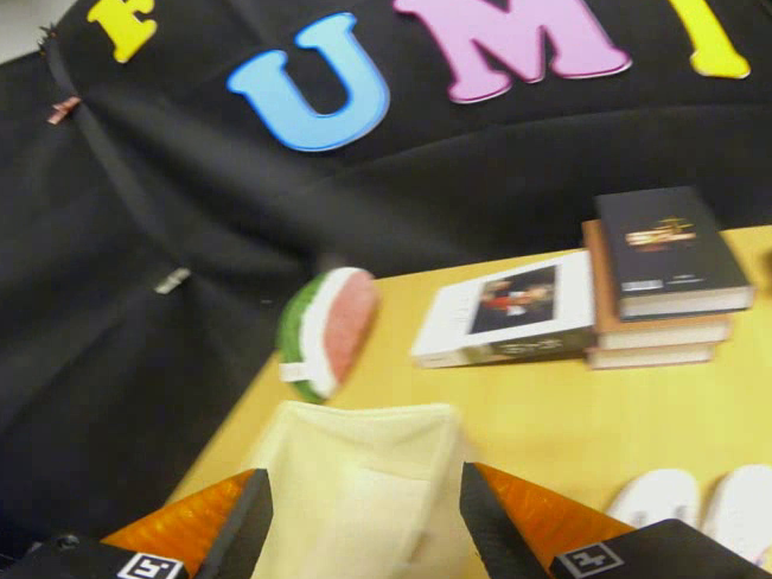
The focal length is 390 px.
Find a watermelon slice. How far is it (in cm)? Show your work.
Position in the image: (331, 310)
Edge pixels: (285, 310), (361, 348)
Apparent span = √((361 - 285)² + (348 - 310)²) = 85 px
Real span ≈ 14.4 cm
Distance = focal length × real span / apparent span = 390 × 14.4 / 85 = 66.1 cm
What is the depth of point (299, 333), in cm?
59.4
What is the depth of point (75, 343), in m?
0.750
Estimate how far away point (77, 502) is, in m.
0.620
